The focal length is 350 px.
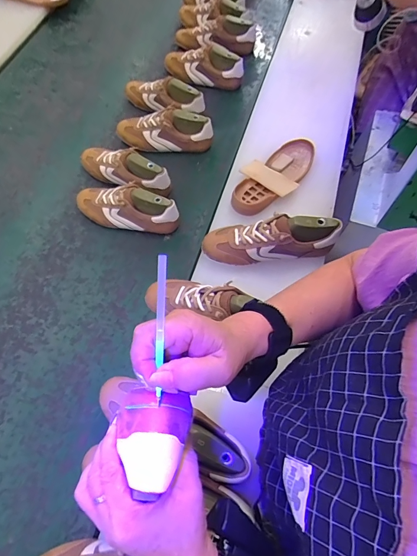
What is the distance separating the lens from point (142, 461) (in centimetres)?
26.1

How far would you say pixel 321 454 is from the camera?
272mm

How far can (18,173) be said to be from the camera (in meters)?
0.931

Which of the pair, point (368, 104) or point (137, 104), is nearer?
point (137, 104)

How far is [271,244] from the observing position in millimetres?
672

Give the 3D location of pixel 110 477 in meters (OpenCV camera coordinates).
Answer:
(-0.081, 0.162, 0.270)

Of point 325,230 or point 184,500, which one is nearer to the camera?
point 184,500

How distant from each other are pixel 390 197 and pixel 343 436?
767 mm

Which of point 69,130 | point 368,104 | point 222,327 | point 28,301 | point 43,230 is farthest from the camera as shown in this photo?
point 368,104

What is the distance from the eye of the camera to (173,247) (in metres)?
0.782

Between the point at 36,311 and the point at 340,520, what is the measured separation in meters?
0.687

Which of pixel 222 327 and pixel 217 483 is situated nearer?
pixel 222 327

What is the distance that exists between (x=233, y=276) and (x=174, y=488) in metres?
0.490

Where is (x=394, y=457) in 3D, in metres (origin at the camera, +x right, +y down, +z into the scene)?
(0.111, 0.108, 0.215)

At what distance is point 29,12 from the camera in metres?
1.283

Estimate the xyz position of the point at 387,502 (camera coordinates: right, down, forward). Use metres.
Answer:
(0.104, 0.132, 0.209)

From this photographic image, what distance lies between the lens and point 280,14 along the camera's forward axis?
1.308 m

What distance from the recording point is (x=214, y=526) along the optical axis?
0.334 metres

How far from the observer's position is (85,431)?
59.0 cm

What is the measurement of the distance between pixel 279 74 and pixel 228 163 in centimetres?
34.9

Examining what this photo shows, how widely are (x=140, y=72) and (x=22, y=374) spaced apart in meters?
1.056

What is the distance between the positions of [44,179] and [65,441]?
68.1cm

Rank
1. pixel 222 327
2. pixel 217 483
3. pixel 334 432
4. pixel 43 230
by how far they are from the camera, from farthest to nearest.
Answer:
1. pixel 43 230
2. pixel 217 483
3. pixel 222 327
4. pixel 334 432
